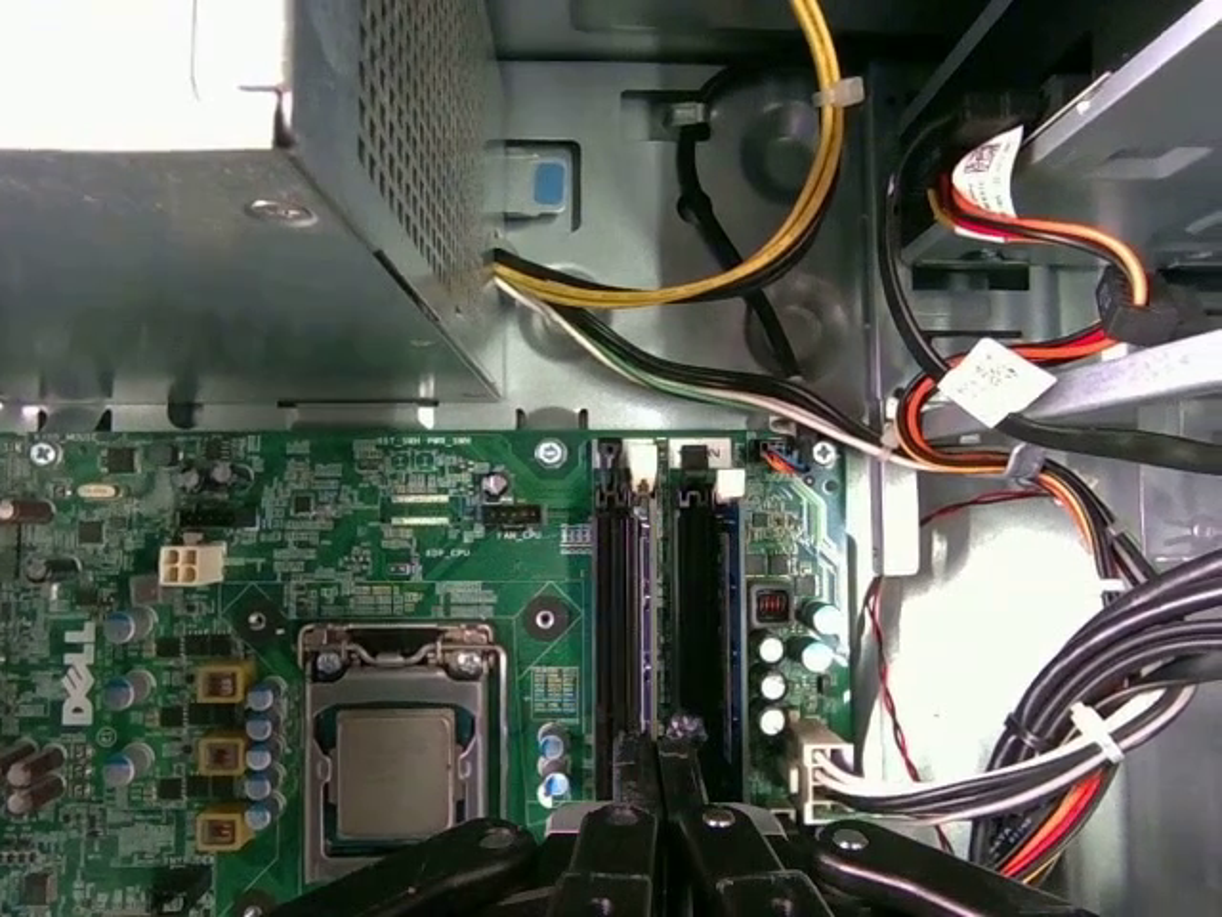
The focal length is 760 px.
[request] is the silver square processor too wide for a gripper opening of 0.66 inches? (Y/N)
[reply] Y
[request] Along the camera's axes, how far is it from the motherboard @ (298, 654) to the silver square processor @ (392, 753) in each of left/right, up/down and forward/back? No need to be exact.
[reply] right 1 inch, then down 1 inch, then back 0 inches
